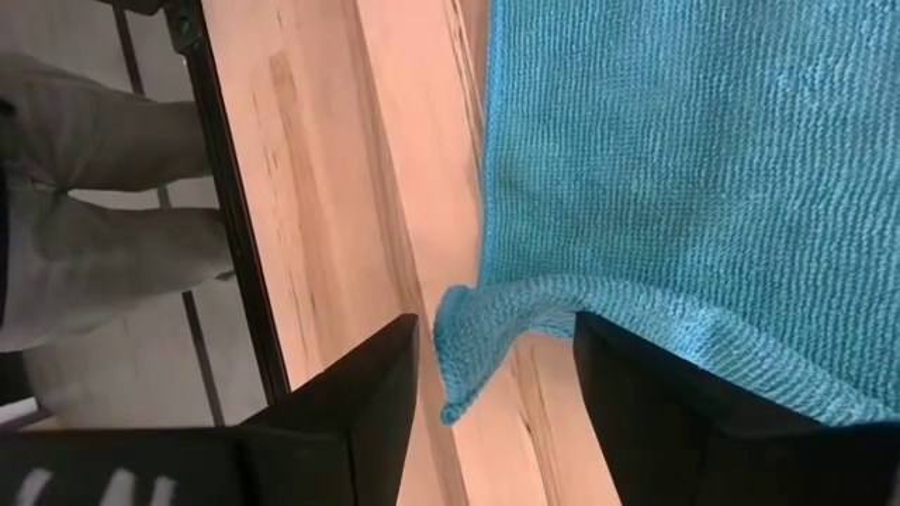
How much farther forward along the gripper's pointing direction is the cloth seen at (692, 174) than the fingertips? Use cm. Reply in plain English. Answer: The cloth seen at (692, 174) lies ahead of the gripper tips, along the gripper axis, by 4.1 centimeters.
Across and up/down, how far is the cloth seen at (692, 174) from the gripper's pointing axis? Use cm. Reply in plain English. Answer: The in-plane displacement from the gripper axis to the cloth seen at (692, 174) amounts to 6.0 centimeters right and 3.0 centimeters up.
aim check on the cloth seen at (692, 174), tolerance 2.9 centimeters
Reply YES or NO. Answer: NO
